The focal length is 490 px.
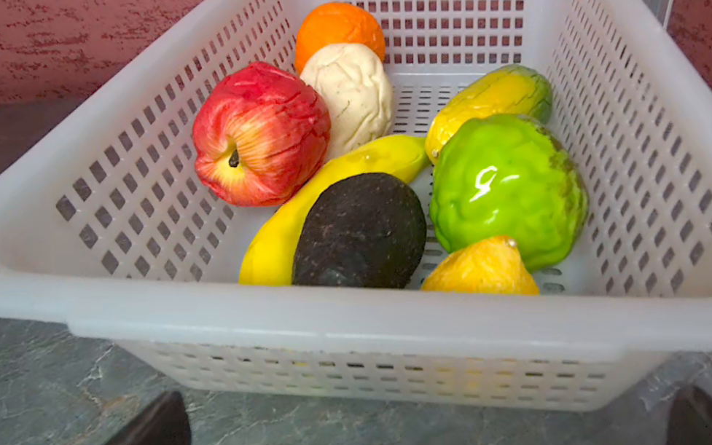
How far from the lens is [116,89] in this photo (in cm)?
23.8

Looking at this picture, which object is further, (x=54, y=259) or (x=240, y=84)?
(x=240, y=84)

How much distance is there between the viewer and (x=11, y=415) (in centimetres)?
25.7

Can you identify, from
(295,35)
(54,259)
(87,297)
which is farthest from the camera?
(295,35)

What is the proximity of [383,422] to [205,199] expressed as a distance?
0.143 m

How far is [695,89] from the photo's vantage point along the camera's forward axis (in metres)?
0.176

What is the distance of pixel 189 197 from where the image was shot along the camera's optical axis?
26.9 centimetres

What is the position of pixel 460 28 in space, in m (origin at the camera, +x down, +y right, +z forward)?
(-0.153, 0.089, 0.388)

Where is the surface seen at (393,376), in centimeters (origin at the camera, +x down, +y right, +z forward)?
(5.1, 1.5, 19.0)

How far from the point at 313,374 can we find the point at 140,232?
0.330 feet

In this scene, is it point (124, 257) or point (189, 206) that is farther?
point (189, 206)

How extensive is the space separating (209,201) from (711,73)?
403 mm

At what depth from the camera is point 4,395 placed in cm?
26.5

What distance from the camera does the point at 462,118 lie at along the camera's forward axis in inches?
11.15

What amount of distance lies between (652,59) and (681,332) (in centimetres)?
13.7

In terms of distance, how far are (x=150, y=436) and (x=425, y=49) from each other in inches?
14.41

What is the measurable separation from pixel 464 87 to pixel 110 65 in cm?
33.7

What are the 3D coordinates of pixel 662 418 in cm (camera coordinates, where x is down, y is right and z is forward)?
(7.5, 12.8, 20.3)

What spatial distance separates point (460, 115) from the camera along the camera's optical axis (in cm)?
28.5

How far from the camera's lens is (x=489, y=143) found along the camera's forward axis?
0.715ft

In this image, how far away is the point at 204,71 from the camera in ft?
0.961

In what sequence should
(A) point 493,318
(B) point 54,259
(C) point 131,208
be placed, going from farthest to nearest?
(C) point 131,208, (B) point 54,259, (A) point 493,318
